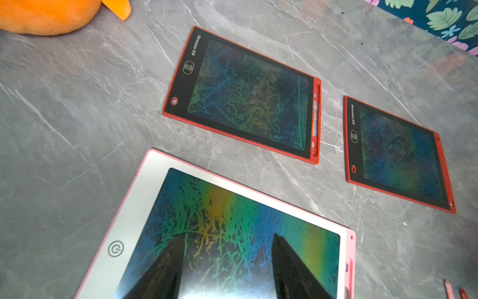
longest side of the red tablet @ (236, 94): 0.225 meters.
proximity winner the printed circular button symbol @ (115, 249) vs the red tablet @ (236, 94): The printed circular button symbol.
